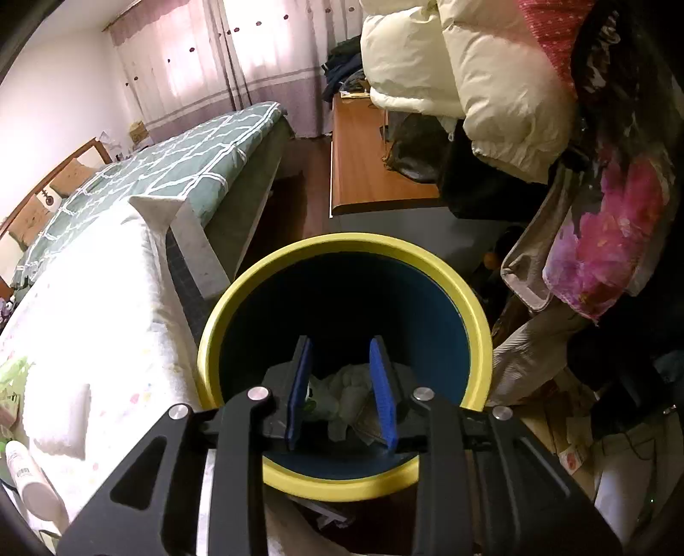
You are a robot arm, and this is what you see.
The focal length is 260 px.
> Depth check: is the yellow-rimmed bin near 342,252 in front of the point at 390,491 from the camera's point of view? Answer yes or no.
no
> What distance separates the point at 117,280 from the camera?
0.206 meters
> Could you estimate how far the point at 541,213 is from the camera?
0.199 meters
